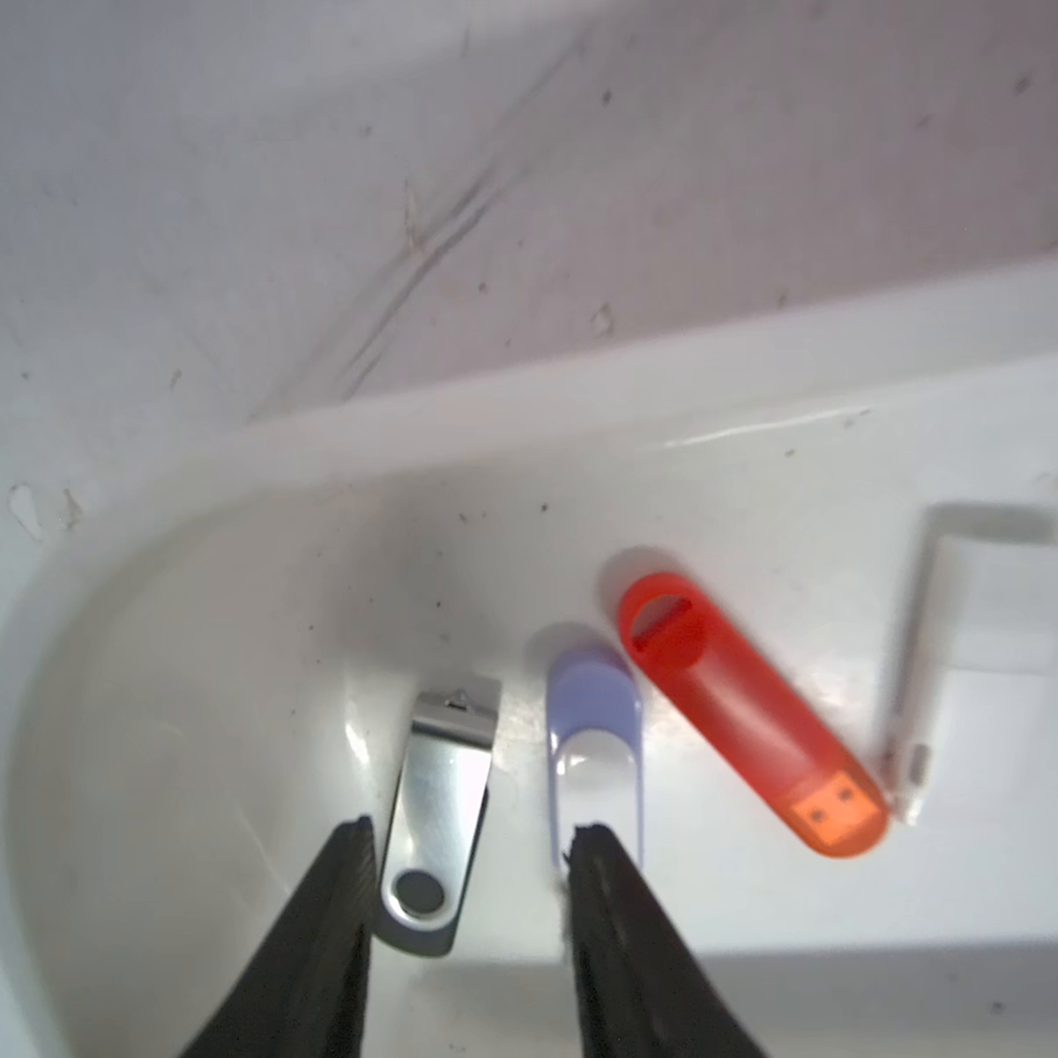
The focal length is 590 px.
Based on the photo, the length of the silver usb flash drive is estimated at 6 cm.
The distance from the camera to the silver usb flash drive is 12 cm.
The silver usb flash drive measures 2 cm across.
